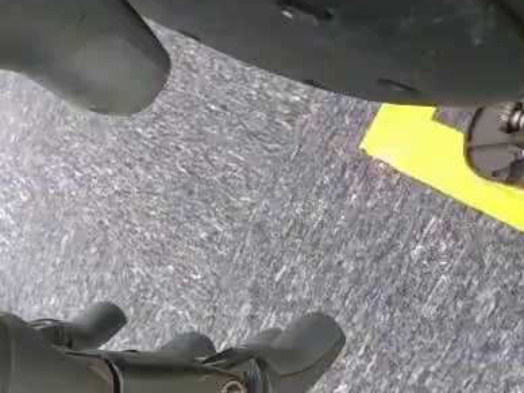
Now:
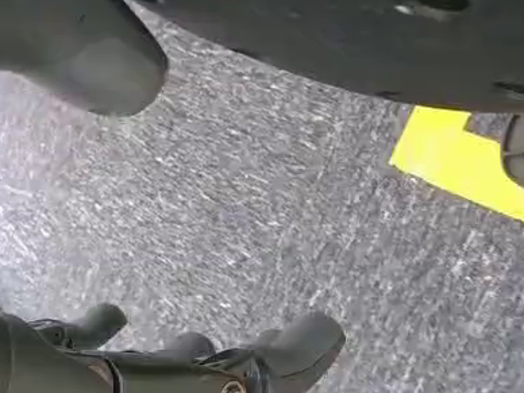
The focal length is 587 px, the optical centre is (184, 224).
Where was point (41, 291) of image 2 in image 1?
[16, 254]
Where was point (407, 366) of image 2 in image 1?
[362, 343]
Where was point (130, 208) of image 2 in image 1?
[108, 177]
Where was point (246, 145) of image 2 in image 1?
[224, 120]
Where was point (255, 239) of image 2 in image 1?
[228, 214]
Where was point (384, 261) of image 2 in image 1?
[348, 241]
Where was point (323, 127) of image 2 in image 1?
[299, 108]
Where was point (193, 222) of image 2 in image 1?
[169, 194]
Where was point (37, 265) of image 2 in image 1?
[13, 228]
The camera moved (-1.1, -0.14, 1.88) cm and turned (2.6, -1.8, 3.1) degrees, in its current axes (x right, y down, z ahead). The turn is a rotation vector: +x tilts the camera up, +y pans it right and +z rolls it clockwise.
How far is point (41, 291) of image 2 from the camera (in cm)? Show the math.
In image 1: (16, 254)
Lens distortion: small
Corrected for the turn = (16, 254) rotated by (-2.6, 1.8, -3.1) degrees = (38, 289)
Shift in x = 38 - 41 = -3 px, too small to triangulate
Depth ~ 144.5 cm
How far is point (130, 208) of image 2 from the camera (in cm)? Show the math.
In image 1: (108, 177)
Lens distortion: small
Corrected for the turn = (108, 177) rotated by (-2.6, 1.8, -3.1) degrees = (125, 207)
Shift in x = 125 - 130 = -5 px, too small to triangulate
Depth ~ 119.1 cm
